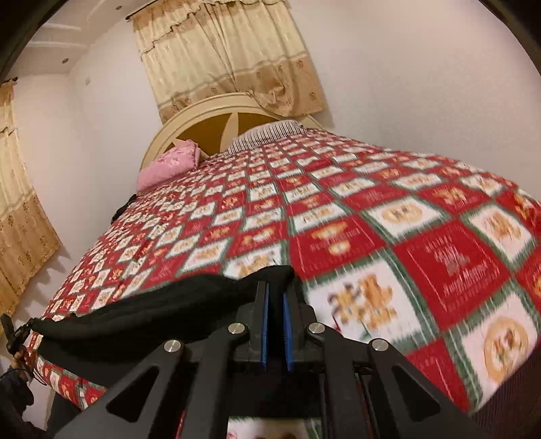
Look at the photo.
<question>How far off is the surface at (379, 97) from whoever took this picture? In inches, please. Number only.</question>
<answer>55.1</answer>
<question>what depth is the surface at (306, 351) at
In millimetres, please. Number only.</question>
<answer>70</answer>
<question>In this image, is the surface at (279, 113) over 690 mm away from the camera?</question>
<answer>yes</answer>
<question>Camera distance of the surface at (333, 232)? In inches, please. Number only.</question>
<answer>9.0</answer>
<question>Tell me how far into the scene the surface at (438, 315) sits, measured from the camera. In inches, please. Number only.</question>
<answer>3.9</answer>
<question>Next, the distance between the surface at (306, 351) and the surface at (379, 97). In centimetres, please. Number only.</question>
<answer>207.7</answer>
